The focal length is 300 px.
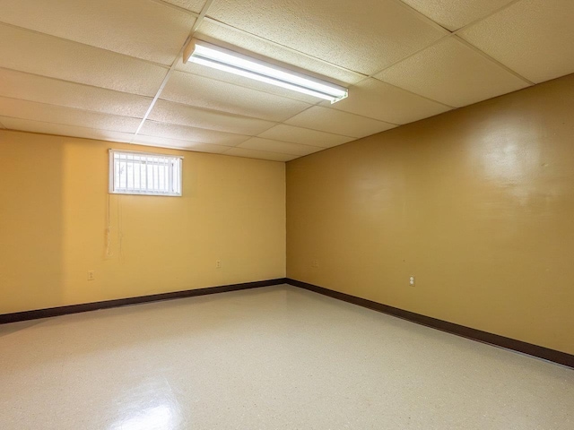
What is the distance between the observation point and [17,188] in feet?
12.7

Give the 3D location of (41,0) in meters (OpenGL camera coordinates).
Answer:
(-1.30, 1.14, -1.59)

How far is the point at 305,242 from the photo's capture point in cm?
557

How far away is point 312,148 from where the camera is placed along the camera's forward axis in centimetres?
500

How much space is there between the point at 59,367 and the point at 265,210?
3.89 meters

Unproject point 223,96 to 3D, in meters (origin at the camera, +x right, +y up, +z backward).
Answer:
(-0.61, 1.14, -2.88)

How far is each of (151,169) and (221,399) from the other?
372 centimetres

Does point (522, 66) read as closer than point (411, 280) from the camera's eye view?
Yes

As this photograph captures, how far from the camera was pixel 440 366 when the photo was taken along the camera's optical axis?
2.57m

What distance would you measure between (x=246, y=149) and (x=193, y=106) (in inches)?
75.3

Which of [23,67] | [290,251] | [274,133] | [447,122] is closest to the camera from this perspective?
[23,67]

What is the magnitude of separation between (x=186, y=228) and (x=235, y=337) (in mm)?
2369

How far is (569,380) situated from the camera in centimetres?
233

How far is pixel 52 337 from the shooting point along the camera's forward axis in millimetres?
3289

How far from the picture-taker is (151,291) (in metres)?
4.71

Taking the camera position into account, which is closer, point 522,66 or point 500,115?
point 522,66

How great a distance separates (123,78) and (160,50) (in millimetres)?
614

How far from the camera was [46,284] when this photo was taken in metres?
4.00

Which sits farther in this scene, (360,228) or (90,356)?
(360,228)

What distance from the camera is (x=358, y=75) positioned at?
98.3 inches

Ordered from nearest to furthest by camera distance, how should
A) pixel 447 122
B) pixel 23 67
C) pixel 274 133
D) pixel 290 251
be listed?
1. pixel 23 67
2. pixel 447 122
3. pixel 274 133
4. pixel 290 251

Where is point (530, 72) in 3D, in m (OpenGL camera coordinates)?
(1.98, 1.16, -2.44)

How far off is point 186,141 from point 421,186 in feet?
10.9
